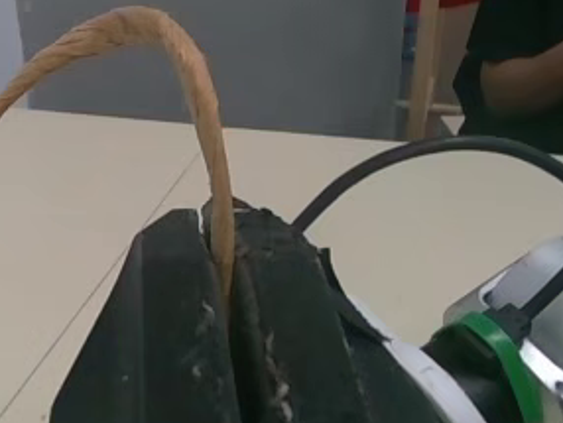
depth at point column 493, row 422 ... 287mm
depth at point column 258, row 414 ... 63mm
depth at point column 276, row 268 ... 77mm
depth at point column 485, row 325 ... 299mm
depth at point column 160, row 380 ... 62mm
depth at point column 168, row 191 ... 652mm
